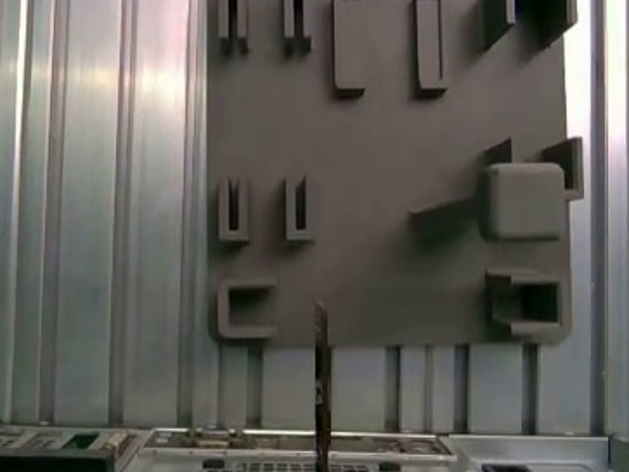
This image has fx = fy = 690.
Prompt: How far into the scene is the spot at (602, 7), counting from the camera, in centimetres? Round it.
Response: 41 cm.

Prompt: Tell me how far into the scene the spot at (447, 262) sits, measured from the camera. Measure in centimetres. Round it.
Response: 39 cm.

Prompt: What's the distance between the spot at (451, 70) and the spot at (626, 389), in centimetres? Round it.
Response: 21 cm.

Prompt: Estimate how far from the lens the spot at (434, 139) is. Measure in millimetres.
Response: 397 mm.

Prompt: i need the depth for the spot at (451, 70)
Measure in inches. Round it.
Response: 16 in.

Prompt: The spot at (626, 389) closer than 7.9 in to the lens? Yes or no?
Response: No.

